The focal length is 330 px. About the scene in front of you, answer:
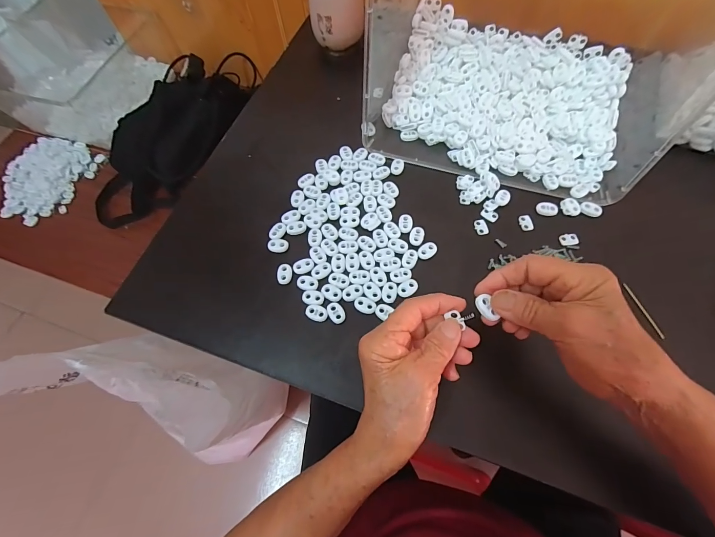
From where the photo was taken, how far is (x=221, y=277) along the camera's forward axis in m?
0.362

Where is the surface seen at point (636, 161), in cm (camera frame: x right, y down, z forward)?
(31.3, -12.1, 36.6)

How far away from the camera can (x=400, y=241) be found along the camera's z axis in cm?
35.9

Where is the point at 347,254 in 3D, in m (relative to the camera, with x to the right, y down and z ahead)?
(-0.011, -0.015, 0.355)

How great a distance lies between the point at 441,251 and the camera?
0.354 metres

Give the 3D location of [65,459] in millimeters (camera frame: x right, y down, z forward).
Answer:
(-930, 609, 1036)

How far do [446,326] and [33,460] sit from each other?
1325 mm

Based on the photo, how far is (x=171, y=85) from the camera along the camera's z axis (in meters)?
0.656

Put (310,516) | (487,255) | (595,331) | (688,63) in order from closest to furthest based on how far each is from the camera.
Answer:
(595,331) → (310,516) → (487,255) → (688,63)

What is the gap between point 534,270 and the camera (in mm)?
239

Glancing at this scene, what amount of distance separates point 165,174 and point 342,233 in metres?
0.478

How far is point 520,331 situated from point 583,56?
0.350m

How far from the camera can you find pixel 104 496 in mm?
1150

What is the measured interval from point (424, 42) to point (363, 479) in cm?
46.9

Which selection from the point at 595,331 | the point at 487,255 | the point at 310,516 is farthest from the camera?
the point at 487,255

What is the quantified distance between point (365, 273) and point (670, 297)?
0.316 m

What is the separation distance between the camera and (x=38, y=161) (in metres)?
0.726

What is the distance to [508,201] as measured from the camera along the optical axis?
1.227 ft

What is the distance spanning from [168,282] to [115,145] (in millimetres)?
502

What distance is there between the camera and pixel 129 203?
0.634m

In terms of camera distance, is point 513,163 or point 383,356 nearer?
point 383,356

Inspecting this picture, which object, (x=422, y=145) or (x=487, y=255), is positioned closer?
(x=487, y=255)

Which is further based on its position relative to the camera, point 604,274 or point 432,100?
point 432,100
